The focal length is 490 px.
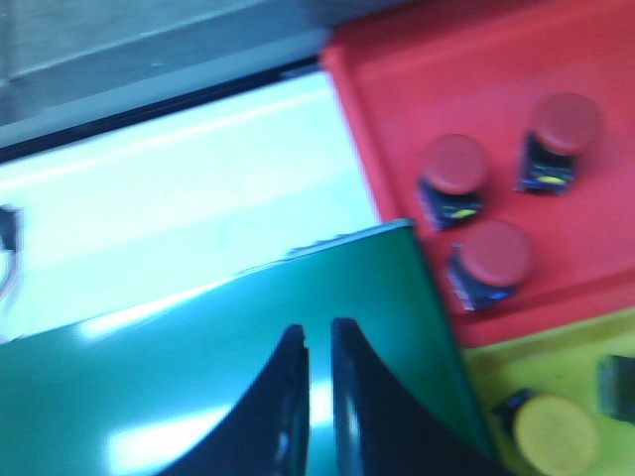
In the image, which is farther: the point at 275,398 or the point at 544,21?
the point at 544,21

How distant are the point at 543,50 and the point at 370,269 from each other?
24.4 centimetres

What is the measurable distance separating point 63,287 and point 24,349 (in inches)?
3.83

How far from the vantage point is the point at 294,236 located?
37.0cm

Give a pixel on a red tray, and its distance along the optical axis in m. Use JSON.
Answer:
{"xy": [397, 89], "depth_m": 0.394}

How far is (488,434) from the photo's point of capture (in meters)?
0.25

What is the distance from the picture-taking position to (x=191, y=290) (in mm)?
290

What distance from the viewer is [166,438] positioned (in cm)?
26.7

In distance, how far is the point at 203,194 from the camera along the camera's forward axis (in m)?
0.39

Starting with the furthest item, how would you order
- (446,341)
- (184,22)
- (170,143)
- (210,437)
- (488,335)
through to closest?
1. (170,143)
2. (184,22)
3. (488,335)
4. (446,341)
5. (210,437)

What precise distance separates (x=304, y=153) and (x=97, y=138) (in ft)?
0.59

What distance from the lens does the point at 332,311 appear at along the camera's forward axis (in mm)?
276

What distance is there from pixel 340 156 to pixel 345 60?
2.89 inches

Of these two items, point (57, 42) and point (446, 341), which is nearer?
point (446, 341)

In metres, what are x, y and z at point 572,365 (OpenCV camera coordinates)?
(0.165, 0.088, 0.314)

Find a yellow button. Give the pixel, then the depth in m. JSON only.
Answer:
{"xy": [556, 431], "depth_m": 0.236}

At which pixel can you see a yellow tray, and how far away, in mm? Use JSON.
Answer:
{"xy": [491, 368], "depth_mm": 317}

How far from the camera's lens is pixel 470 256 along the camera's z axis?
26.7cm

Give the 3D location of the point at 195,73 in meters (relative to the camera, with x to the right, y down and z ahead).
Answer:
(-0.092, -0.119, 0.383)

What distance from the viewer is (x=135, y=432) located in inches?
10.64
